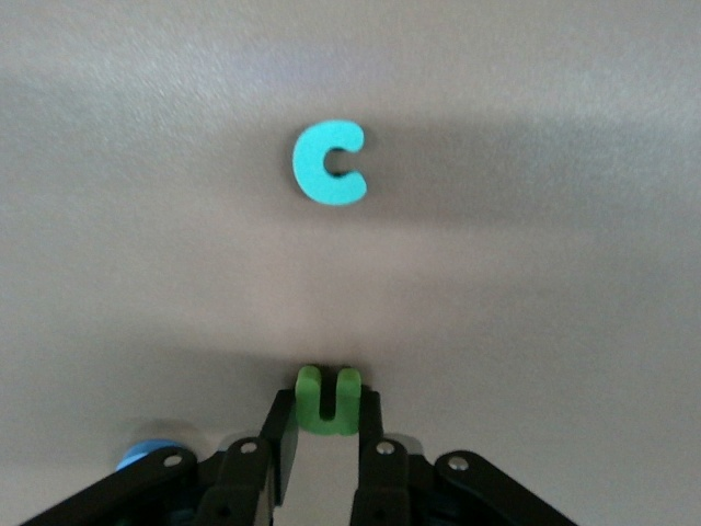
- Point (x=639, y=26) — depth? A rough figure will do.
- 0.12 m
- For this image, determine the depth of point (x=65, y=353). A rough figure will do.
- 0.15 m
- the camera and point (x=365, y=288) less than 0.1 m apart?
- no
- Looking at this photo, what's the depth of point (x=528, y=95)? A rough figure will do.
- 0.13 m
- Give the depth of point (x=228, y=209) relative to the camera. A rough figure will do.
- 0.14 m
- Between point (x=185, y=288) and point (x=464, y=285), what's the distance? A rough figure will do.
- 0.10 m
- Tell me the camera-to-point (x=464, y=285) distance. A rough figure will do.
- 0.15 m
